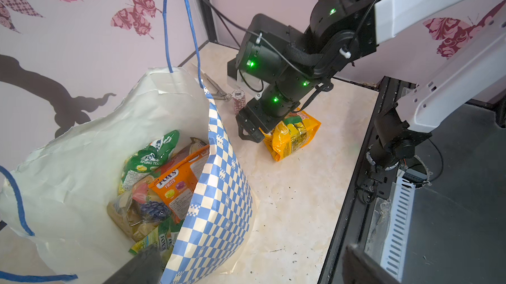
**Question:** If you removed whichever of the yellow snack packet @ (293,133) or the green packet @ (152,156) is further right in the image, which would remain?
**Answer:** the green packet

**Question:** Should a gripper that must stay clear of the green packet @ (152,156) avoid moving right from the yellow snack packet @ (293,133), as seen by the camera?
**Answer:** no

